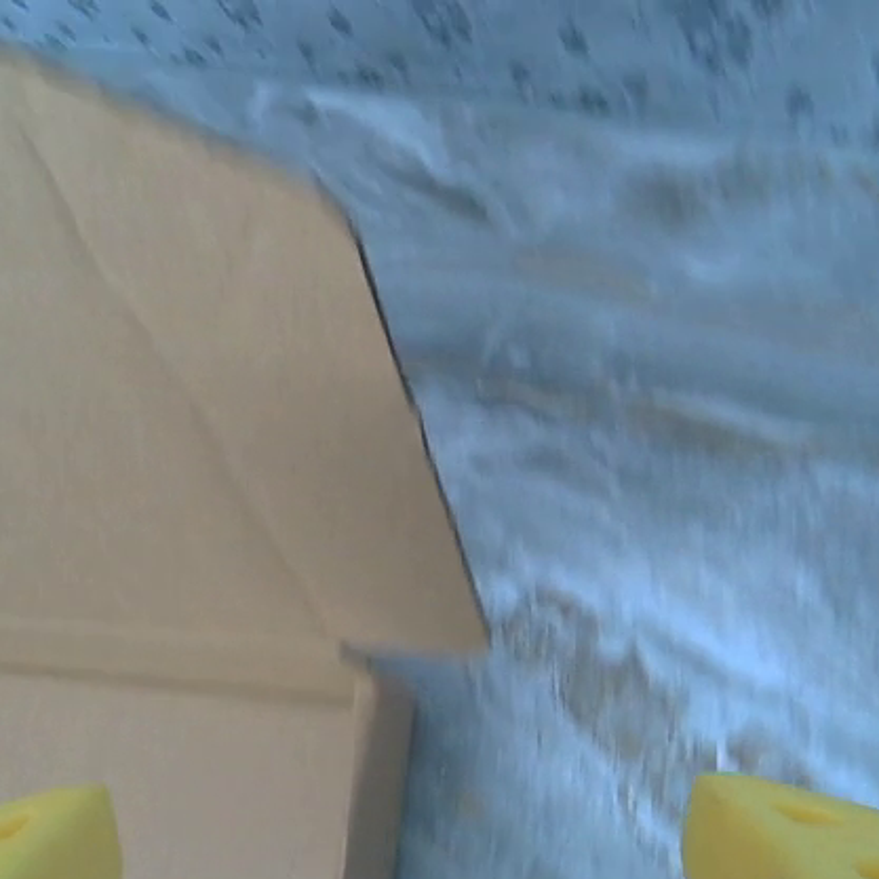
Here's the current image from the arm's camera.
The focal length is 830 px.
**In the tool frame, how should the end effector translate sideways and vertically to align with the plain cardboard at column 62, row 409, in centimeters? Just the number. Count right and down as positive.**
(-6.2, -2.3)

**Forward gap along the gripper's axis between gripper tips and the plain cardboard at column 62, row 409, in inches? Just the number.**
3.1

